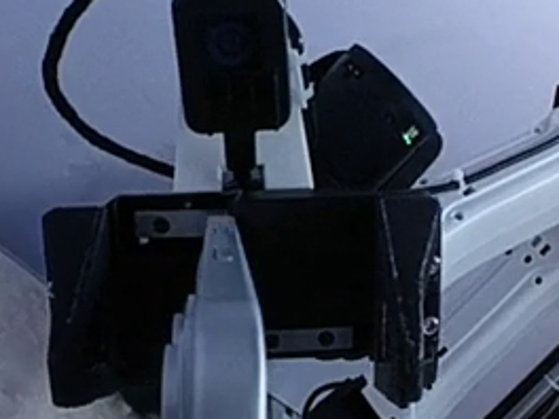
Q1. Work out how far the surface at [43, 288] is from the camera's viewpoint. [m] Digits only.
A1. 0.653

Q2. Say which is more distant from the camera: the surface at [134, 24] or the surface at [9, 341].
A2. surface at [134, 24]

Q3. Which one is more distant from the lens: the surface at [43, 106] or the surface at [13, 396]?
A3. surface at [43, 106]

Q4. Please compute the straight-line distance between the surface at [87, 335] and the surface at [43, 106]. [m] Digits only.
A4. 0.538

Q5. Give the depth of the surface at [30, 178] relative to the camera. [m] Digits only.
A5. 0.715

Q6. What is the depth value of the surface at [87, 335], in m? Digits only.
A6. 0.203

